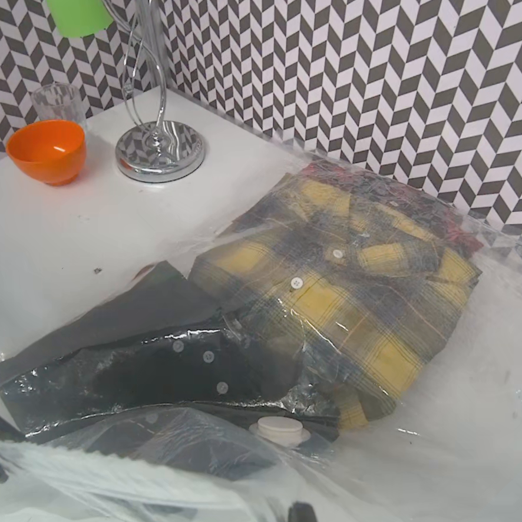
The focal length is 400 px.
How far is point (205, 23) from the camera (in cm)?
69.6
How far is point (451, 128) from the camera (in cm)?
50.9
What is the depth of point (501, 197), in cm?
50.7
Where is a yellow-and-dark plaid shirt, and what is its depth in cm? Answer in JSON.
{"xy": [346, 281], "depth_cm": 42.0}
